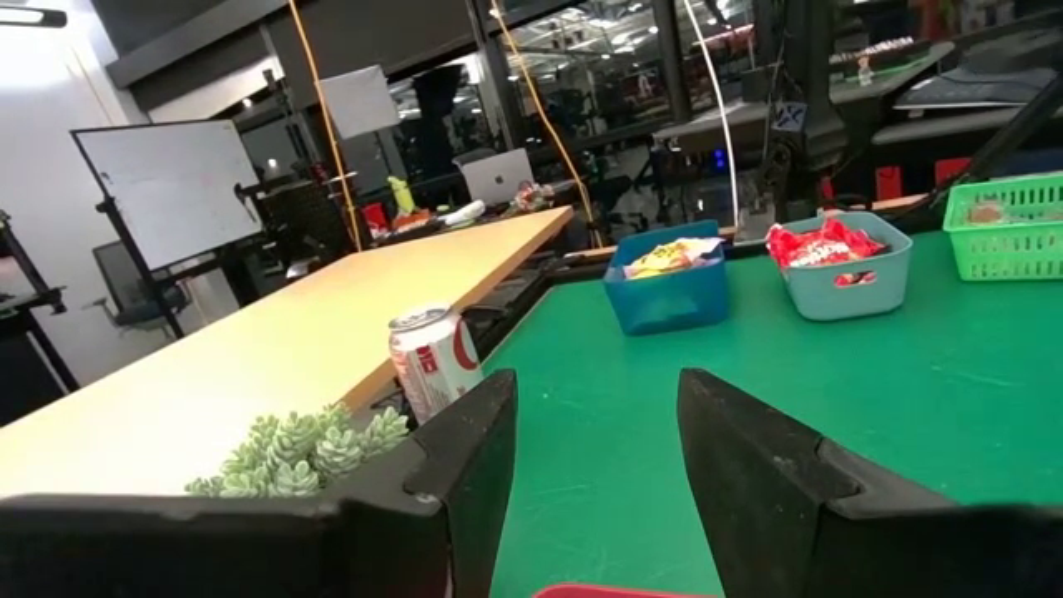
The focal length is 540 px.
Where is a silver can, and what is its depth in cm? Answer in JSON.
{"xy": [434, 351], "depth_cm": 42.0}
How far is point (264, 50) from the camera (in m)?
2.75
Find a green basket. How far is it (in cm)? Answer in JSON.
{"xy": [1009, 249], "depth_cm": 45.9}
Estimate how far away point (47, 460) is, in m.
0.65
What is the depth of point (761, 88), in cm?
114.0
